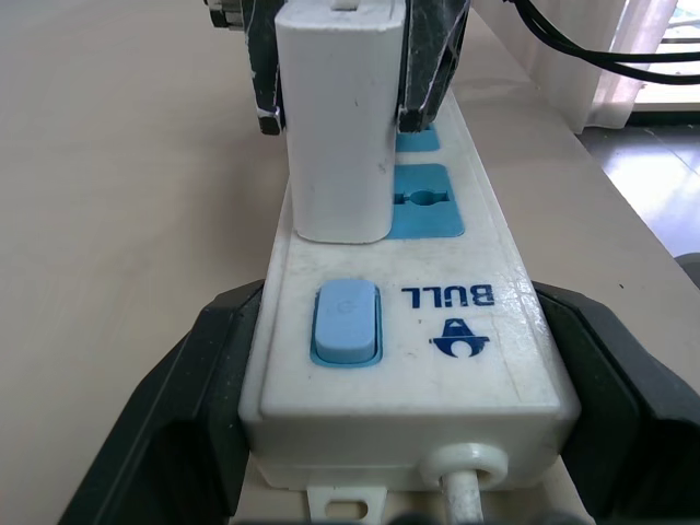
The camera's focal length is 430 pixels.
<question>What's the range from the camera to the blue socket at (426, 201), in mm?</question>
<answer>Around 117 millimeters.</answer>
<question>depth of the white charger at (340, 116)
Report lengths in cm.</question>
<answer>Around 8 centimeters.</answer>
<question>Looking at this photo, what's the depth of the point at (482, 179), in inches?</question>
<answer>Around 5 inches.</answer>
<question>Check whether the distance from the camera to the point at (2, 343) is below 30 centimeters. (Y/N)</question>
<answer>Y.</answer>
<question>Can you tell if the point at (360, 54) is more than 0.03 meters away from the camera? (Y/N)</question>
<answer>Y.</answer>
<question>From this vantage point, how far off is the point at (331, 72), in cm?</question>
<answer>Around 7 centimeters.</answer>
